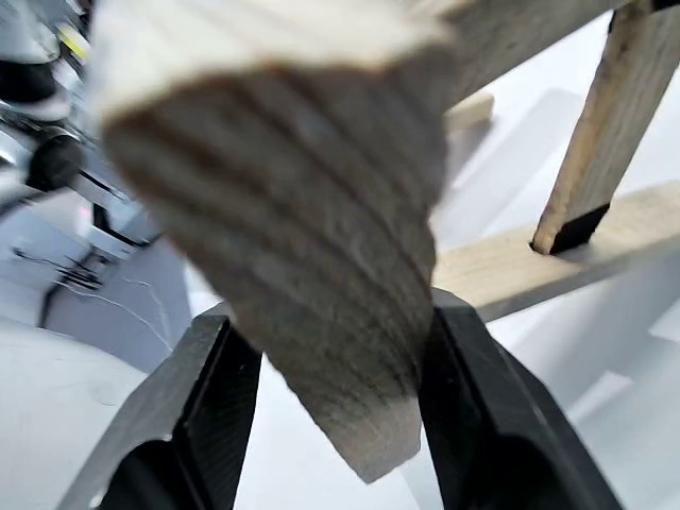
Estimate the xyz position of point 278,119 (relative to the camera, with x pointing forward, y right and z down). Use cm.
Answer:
(4.4, -0.8, -2.1)

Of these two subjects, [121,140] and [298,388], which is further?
[298,388]

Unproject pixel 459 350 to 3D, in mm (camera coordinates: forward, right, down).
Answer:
(60, 23, 14)

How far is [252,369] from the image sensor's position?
0.079 metres

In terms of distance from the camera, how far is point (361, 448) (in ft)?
0.300

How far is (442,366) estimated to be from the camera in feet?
0.207

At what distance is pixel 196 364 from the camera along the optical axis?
6.0 cm

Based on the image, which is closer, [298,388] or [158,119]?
[158,119]

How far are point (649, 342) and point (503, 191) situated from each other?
0.140m

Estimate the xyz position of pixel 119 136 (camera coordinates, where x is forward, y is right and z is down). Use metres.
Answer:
(0.041, -0.027, -0.017)

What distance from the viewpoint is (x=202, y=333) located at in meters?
0.067

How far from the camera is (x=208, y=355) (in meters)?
0.062

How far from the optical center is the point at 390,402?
0.254 ft

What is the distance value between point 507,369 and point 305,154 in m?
0.051

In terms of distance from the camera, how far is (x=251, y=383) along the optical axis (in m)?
0.079

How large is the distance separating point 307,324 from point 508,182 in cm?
26.3

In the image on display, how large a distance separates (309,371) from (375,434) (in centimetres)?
3.6

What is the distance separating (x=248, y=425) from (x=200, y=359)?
28 millimetres

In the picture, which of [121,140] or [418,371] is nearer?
[121,140]

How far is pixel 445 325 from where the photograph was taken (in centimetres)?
6.5
